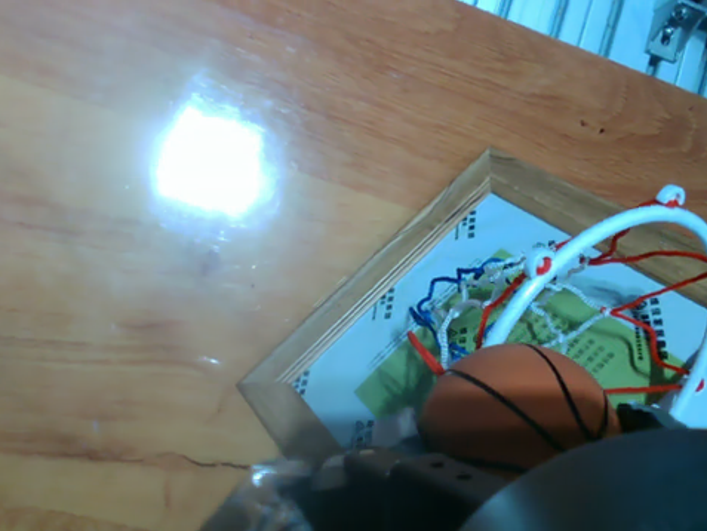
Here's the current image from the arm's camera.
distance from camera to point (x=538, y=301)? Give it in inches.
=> About 15.5 inches.
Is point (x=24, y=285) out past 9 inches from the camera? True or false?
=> true
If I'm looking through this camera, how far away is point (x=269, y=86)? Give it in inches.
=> I'd estimate 19.5 inches.
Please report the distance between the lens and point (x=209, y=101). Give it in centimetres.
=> 49.0 centimetres from the camera.
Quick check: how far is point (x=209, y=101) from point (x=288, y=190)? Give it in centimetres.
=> ~8.3 centimetres
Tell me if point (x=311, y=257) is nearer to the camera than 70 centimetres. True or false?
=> true
